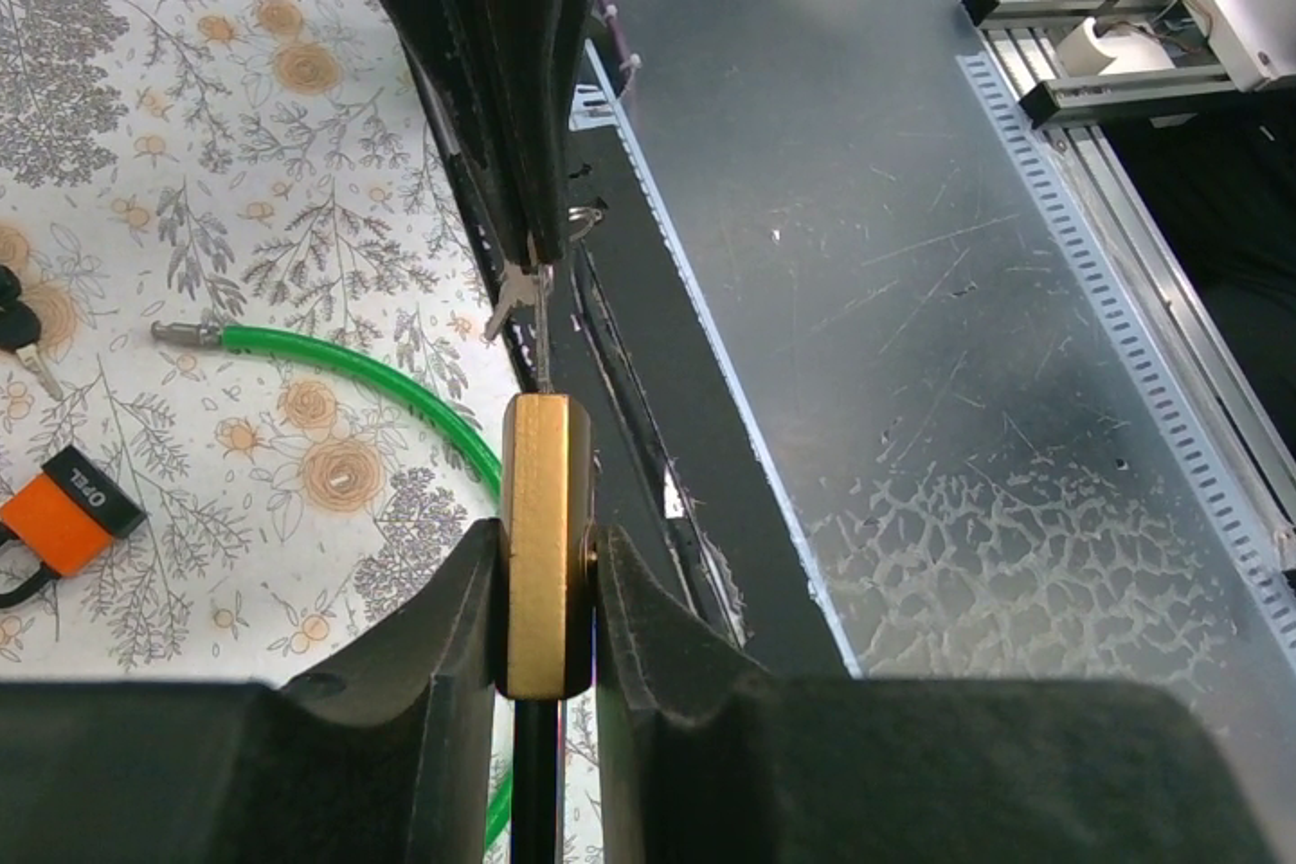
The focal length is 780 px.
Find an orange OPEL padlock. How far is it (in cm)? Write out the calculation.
Location: (72, 512)
Edges: (5, 504), (75, 574)
Apparent size = sqrt((75 - 5)^2 + (574 - 504)^2) = 99 px
Actual size: about 4.3 cm
Distance = focal length * actual size / apparent size = 780 * 4.3 / 99 = 33.9 cm
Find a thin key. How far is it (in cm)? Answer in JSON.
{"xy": [15, 328], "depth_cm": 37.1}
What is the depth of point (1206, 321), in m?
0.637
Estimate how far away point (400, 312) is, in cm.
43.7
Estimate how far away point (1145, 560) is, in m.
0.530
